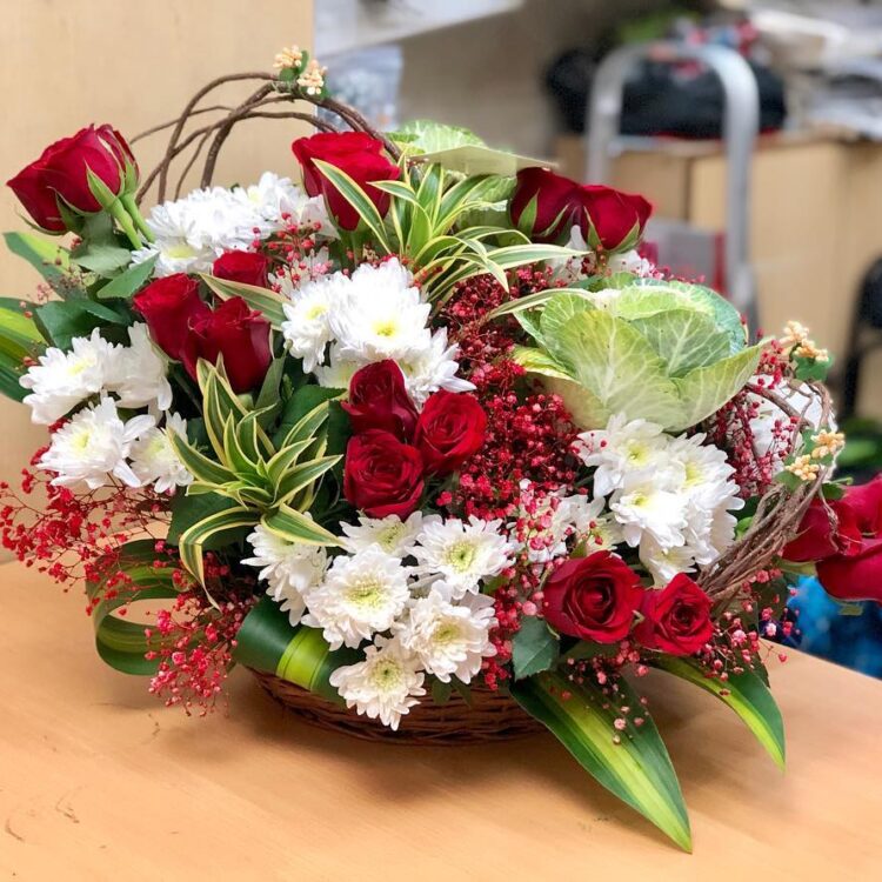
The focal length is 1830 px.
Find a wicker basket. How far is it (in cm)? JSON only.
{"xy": [416, 722], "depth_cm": 123.5}
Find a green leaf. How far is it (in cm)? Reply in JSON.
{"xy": [608, 757], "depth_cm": 118.0}
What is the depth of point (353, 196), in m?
1.21
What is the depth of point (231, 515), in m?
1.17
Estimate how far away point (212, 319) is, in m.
1.17
